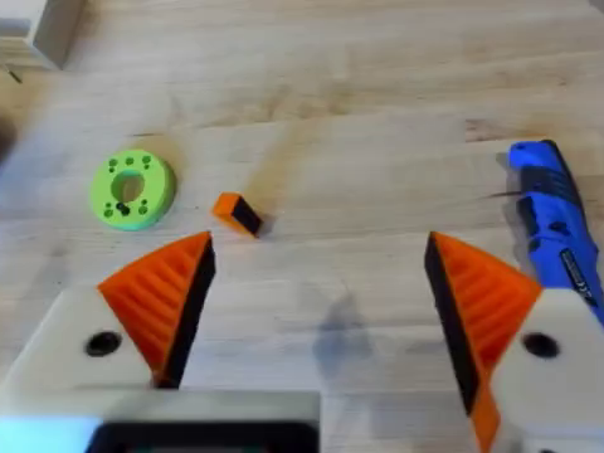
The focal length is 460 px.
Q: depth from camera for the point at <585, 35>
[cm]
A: 48.1 centimetres
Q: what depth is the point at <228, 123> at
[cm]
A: 51.9 centimetres
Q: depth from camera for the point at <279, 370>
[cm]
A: 43.9 centimetres
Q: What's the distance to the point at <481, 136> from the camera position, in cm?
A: 47.0 centimetres
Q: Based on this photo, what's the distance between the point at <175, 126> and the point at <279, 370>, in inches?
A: 11.6 inches
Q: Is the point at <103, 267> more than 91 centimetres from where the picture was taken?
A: no
